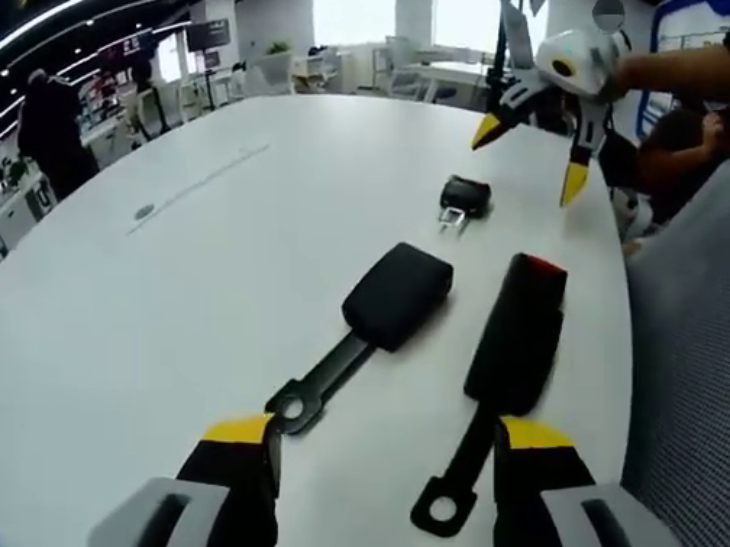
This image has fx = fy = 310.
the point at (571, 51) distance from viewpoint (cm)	19
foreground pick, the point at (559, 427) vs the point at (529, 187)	point at (559, 427)
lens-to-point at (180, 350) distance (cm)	21
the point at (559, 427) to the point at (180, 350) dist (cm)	28
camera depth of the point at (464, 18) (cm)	265
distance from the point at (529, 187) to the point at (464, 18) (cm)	390
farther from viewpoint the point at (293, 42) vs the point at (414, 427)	point at (293, 42)
